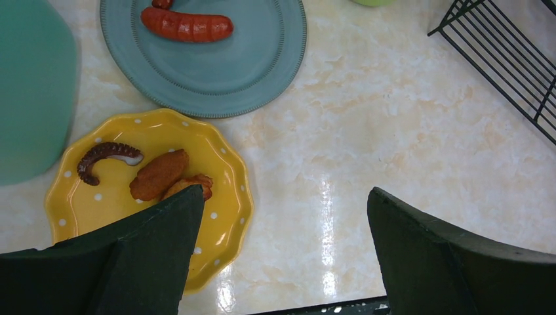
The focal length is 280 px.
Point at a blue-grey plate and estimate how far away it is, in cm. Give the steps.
Location: (217, 72)
Edges: (113, 59), (302, 59)
Apparent size = 302 - 113 = 189 px
True size ≈ 20.3 cm
Distance = focal length * true size / apparent size = 280 * 20.3 / 189 = 30.1 cm
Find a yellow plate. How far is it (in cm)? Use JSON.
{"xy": [223, 170], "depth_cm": 31.9}
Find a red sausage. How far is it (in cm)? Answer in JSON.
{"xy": [187, 23], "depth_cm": 29.3}
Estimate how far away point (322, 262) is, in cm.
35.0
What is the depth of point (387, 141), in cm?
38.1
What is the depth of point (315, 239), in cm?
34.9
